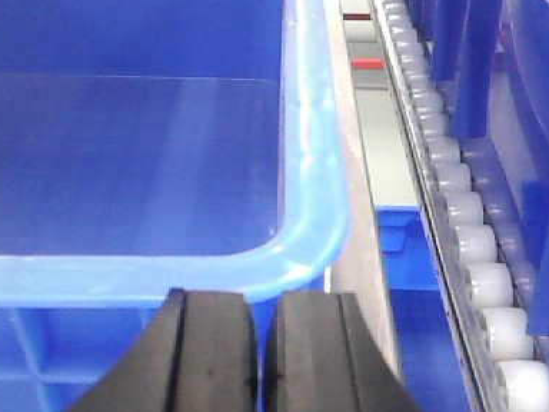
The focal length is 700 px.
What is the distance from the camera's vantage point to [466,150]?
1.611 ft

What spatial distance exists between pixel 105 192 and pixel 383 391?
36.1 centimetres

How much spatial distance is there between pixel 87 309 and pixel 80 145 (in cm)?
34.0

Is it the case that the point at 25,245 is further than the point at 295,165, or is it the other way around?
the point at 25,245

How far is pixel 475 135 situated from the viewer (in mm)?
462

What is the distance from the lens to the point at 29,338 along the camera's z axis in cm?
14.7

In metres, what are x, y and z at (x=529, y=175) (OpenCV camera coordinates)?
(0.127, -0.016, 0.360)

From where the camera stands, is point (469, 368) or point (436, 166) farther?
point (436, 166)

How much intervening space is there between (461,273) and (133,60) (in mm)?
285

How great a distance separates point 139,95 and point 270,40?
0.346ft

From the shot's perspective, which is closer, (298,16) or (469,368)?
(298,16)

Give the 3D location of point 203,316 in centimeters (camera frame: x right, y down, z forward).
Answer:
(-1.1, 1.7, 10.7)

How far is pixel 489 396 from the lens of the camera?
347mm

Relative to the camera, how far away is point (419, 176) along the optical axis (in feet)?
1.703

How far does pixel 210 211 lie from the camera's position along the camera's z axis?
16.42 inches

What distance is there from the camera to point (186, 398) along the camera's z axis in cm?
8.9

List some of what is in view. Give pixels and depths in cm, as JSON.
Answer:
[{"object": "blue crate", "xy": [83, 158], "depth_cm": 45.7}]

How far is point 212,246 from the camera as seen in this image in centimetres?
40.2
